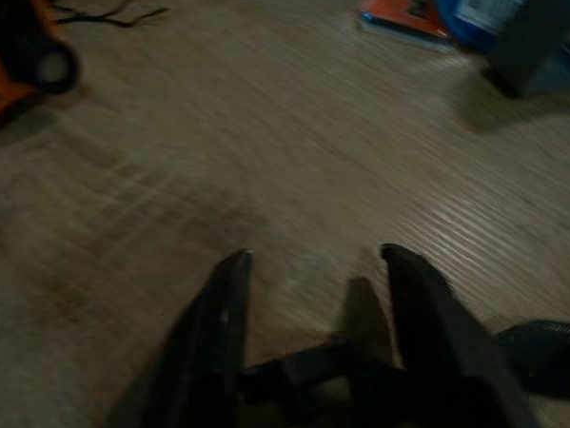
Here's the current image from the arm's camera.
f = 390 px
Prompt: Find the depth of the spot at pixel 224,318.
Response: 8.0 centimetres.

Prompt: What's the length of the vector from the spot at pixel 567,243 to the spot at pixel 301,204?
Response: 9.5 centimetres.

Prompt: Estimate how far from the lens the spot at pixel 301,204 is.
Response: 13.8 centimetres.

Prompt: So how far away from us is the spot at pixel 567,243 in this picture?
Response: 13.6 centimetres.

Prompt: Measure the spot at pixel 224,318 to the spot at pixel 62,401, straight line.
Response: 5.8 centimetres.

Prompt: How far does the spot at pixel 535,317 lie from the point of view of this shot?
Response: 11.9 centimetres.

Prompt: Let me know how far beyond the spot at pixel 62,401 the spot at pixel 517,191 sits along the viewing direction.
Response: 4.6 centimetres.

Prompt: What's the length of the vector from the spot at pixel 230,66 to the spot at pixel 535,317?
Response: 15.4 centimetres.

